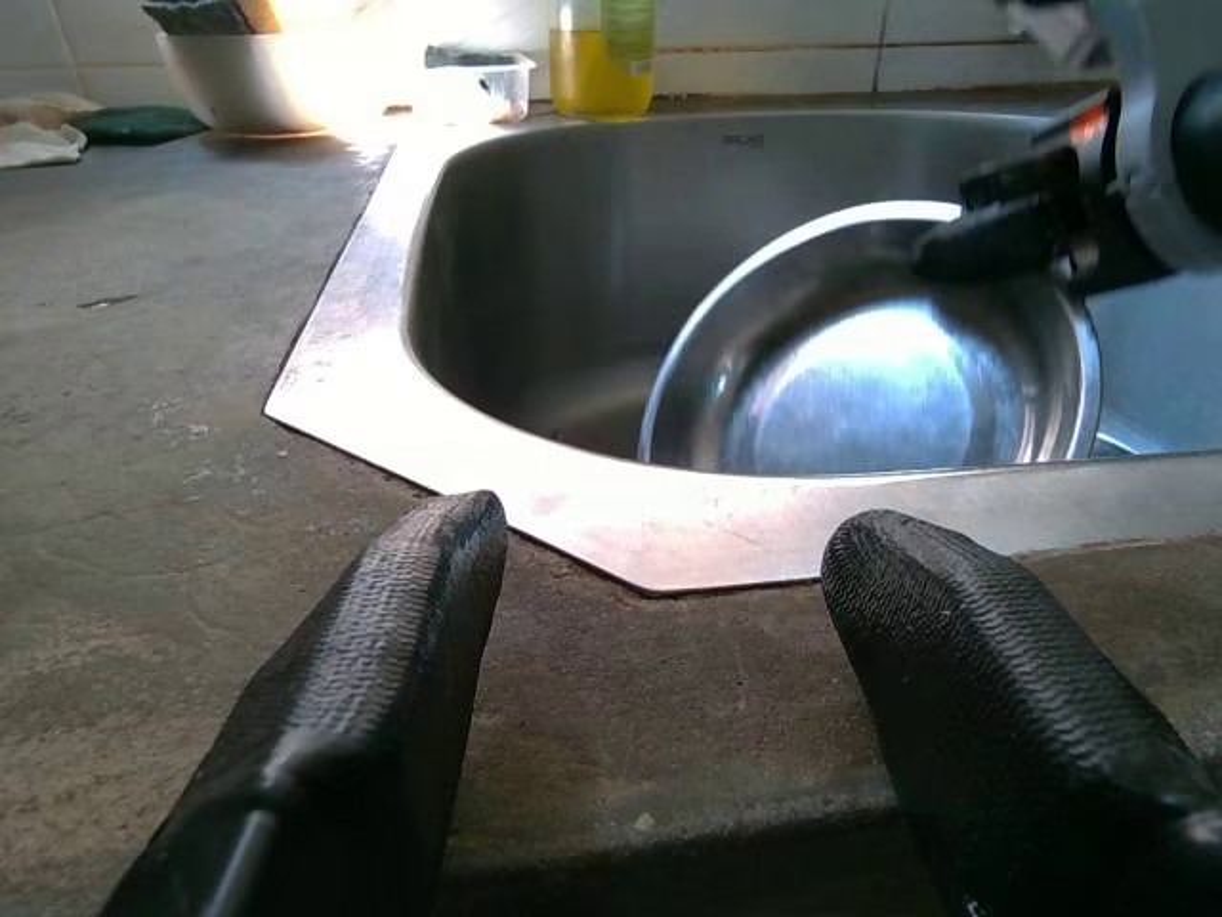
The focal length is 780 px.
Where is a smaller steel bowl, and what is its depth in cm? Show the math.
Position in the image: (825, 362)
Endpoints: (675, 344), (1092, 330)
Size in the image = sqrt((1092 - 675)^2 + (344 - 330)^2) = 417 px
True size: about 13.9 cm
Depth = focal length * true size / size in the image = 780 * 13.9 / 417 = 26.0 cm
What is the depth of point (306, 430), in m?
0.16
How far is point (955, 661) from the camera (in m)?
0.07
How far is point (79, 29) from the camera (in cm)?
51.3
